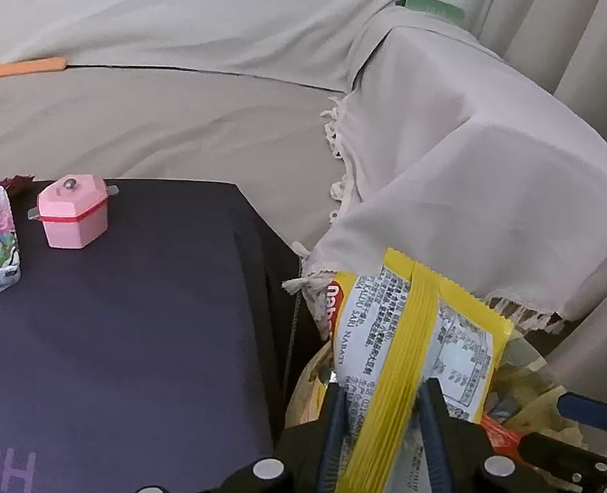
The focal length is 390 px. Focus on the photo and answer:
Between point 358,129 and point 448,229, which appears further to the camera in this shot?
point 358,129

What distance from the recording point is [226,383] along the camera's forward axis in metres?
0.22

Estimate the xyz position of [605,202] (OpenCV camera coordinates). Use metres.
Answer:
(0.318, -0.060, 0.330)

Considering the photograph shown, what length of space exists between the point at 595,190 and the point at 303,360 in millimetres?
355

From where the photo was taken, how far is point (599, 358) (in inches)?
15.31

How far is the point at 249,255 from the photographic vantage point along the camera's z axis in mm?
336

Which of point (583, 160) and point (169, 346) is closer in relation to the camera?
point (169, 346)

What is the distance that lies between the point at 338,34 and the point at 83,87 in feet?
1.74

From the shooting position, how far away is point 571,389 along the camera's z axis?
427 mm

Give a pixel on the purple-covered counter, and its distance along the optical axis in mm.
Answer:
(96, 404), 193 mm

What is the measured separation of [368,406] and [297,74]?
83.7cm

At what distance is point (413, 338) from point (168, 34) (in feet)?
2.90

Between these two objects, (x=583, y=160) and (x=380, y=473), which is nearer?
(x=380, y=473)

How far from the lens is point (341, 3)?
2.421 ft

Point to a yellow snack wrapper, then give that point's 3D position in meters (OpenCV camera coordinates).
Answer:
[417,359], at (0.034, 0.034, 0.112)

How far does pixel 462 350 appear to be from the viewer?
12.4cm

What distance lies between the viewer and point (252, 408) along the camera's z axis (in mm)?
214

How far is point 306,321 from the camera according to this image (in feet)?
1.27

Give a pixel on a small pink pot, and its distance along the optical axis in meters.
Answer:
(70, 208), 0.271 meters

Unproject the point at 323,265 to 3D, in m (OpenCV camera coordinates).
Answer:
(0.019, 0.018, 0.374)
